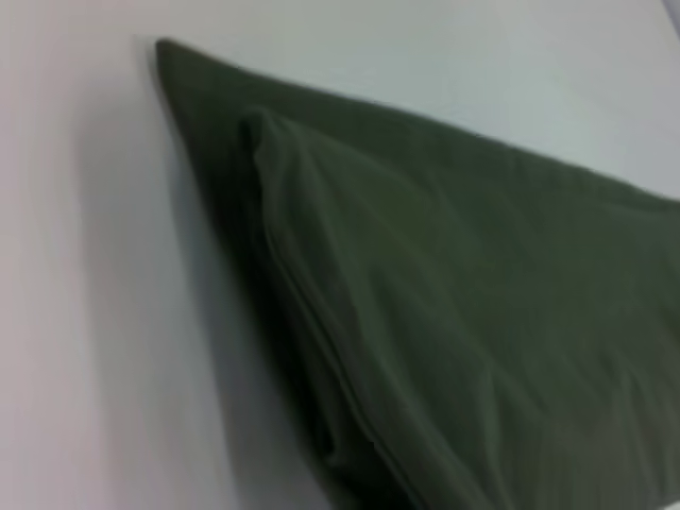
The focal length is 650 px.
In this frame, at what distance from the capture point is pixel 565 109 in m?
0.529

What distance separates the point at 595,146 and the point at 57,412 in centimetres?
48.2

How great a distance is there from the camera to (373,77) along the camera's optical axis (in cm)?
36.3

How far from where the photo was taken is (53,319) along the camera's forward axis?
0.196 m

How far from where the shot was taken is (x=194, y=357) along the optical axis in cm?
22.2

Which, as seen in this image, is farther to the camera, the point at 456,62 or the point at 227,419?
the point at 456,62

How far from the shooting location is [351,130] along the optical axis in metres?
0.330

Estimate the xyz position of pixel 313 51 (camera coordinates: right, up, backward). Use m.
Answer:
(-0.010, 0.107, -0.336)

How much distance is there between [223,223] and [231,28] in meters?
0.105

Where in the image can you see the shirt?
(446, 309)

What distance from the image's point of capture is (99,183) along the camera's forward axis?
0.225 m

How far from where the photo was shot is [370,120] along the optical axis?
1.128 feet

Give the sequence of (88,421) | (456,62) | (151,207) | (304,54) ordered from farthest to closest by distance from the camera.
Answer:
(456,62) > (304,54) > (151,207) > (88,421)

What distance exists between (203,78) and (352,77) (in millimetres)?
100

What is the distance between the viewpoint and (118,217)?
0.224 m

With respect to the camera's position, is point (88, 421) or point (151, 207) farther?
point (151, 207)

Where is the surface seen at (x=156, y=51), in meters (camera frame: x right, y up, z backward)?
(-0.072, 0.084, -0.265)

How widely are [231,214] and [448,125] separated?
18.5 cm
